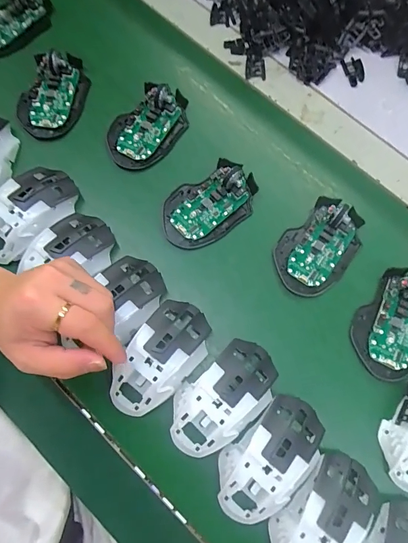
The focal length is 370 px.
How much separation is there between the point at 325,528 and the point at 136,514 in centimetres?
16.4

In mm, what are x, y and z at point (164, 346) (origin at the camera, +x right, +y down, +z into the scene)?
(-36, 69, 340)

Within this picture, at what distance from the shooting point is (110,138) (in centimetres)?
43.8

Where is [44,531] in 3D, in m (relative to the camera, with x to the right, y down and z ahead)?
(-0.145, 0.237, 0.338)

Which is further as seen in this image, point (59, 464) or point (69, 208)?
point (69, 208)

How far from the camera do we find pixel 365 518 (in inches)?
12.44

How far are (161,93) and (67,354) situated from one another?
0.311 m

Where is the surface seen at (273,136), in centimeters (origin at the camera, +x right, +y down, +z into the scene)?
(8.3, -16.2, 44.5)

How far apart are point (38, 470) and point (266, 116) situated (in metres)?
0.462

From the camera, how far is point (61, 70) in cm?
44.6

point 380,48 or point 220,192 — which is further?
point 380,48

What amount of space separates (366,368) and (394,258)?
0.421ft

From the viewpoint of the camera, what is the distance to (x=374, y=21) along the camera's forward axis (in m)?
0.463

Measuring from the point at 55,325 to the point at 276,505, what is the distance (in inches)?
9.41

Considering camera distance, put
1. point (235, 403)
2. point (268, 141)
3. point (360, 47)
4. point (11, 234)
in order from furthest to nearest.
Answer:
point (360, 47) > point (268, 141) > point (11, 234) > point (235, 403)

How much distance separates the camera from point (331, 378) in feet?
1.221

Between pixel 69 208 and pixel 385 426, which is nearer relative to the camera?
pixel 385 426

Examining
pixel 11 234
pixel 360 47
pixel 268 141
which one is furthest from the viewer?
pixel 360 47

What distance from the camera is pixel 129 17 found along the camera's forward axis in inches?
19.53

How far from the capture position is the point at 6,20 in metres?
0.468

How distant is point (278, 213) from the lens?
1.370ft

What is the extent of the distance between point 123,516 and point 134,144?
0.380 meters

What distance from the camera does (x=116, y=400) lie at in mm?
352
